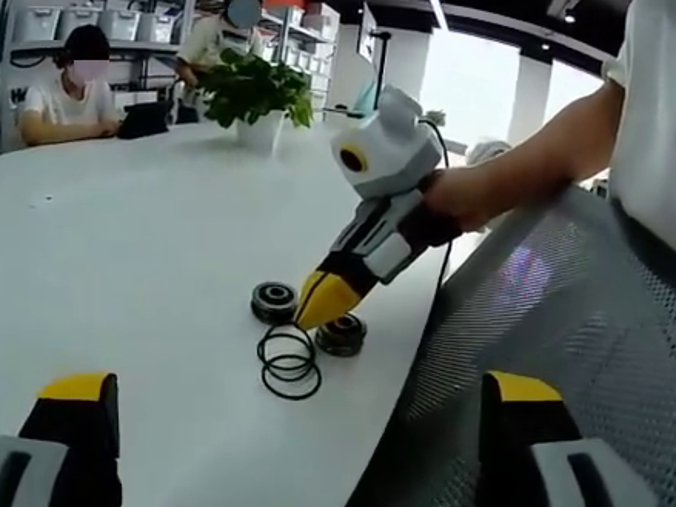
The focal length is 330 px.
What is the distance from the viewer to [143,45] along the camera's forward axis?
5.572ft

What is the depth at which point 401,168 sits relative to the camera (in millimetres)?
233

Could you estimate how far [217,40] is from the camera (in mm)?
1266

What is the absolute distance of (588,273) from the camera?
0.172m

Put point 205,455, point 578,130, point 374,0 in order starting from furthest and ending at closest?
point 374,0 → point 578,130 → point 205,455

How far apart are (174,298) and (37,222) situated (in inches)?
11.61

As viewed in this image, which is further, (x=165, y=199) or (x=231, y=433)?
(x=165, y=199)

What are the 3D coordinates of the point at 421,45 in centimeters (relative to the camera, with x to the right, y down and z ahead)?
(155.4, -362.9, 478.3)

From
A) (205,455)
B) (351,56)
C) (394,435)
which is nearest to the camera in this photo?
(205,455)

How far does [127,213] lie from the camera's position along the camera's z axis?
16.14 inches

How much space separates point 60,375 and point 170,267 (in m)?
0.177

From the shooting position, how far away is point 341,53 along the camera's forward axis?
5.046 meters

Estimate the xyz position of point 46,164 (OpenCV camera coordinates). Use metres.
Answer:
(-0.719, -0.209, 0.543)

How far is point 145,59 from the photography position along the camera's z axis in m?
2.207

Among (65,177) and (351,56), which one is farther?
(351,56)

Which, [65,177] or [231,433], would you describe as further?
[65,177]

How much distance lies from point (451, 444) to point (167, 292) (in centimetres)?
27.5

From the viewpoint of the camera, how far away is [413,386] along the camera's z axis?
10.60 inches

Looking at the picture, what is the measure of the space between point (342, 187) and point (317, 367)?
51.9cm

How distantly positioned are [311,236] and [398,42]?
19.475ft

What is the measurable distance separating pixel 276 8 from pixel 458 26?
3.291 m

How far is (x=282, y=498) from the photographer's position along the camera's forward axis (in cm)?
14.5

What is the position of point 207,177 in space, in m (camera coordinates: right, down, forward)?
(-0.266, -0.152, 0.612)
